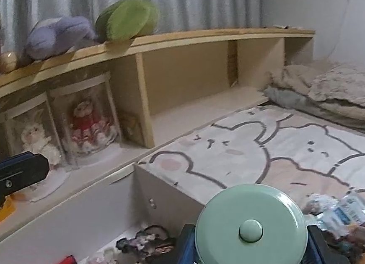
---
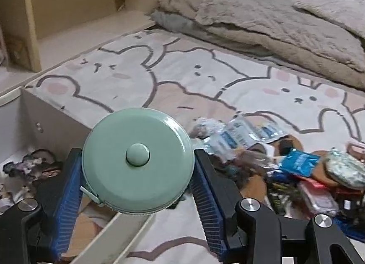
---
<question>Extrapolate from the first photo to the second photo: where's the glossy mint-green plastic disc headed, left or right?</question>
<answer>Left.</answer>
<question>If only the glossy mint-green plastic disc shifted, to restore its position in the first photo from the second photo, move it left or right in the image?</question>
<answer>Right.</answer>
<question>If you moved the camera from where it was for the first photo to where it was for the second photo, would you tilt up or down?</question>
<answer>Down.</answer>
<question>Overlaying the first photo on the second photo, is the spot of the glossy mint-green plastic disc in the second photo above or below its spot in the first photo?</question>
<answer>Above.</answer>
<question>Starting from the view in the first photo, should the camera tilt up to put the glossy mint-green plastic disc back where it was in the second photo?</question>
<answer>No.</answer>
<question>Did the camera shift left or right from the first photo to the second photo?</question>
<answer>Right.</answer>
